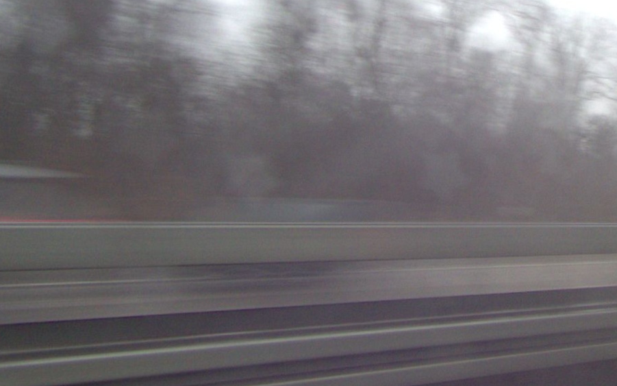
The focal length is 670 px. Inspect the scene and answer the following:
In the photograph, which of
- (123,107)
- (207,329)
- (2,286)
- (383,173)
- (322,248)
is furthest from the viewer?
(383,173)

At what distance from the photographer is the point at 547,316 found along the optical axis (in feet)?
12.8

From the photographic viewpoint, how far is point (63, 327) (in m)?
3.73

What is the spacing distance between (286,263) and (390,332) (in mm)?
634

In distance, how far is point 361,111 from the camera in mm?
34488

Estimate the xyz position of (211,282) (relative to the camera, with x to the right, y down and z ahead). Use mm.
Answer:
(-446, 407, 3348)

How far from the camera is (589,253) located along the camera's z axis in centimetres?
415

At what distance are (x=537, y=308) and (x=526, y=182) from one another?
33737 millimetres

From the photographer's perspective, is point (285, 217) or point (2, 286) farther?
point (285, 217)

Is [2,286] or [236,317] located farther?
[236,317]

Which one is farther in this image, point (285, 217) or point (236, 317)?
point (236, 317)

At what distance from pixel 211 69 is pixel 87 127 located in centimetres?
2301

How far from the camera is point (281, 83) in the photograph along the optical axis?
38887 mm

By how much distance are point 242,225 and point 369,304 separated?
1075mm

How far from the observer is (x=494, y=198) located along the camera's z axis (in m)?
35.5

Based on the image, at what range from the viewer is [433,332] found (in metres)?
3.55

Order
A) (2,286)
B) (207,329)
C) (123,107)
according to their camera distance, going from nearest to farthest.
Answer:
1. (2,286)
2. (207,329)
3. (123,107)

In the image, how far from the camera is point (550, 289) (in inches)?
173

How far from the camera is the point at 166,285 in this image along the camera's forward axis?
3.29 m

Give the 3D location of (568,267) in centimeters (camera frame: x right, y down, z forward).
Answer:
(159, 44, 394)

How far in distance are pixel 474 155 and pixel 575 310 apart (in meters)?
32.3

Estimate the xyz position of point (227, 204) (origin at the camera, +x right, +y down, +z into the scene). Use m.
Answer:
(-0.38, 0.06, 3.44)

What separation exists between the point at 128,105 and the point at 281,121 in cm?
1014
